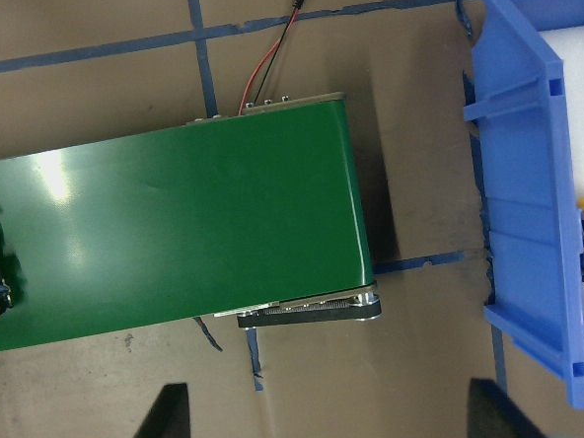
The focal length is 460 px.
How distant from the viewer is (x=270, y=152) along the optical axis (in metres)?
0.357

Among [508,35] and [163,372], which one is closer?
[508,35]

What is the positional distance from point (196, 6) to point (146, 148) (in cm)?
15.0

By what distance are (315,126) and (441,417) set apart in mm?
321

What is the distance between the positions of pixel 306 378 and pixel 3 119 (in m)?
0.374

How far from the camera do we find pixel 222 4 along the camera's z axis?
0.413m

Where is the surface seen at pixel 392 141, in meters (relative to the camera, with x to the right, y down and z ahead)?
(0.093, -0.072, 0.429)

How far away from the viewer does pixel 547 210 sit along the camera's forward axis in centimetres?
32.4

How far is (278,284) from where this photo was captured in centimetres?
36.7

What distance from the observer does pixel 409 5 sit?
1.368 ft

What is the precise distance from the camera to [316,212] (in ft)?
1.193

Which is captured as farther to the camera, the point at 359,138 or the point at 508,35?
the point at 359,138

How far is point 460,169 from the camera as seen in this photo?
434 millimetres

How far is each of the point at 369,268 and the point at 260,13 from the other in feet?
0.809

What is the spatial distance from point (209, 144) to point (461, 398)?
0.349 metres

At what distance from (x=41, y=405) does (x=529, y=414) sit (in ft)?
1.605

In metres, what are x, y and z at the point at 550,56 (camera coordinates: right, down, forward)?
(0.165, -0.104, 0.293)

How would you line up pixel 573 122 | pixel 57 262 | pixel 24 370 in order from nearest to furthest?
1. pixel 57 262
2. pixel 573 122
3. pixel 24 370

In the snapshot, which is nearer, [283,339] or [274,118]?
[274,118]

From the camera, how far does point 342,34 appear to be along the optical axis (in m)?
0.418

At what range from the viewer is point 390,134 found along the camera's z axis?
1.405ft

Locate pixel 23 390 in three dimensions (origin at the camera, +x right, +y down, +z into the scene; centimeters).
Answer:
(-26.5, 16.9, 44.7)

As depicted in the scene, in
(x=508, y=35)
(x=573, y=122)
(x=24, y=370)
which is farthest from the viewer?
(x=24, y=370)
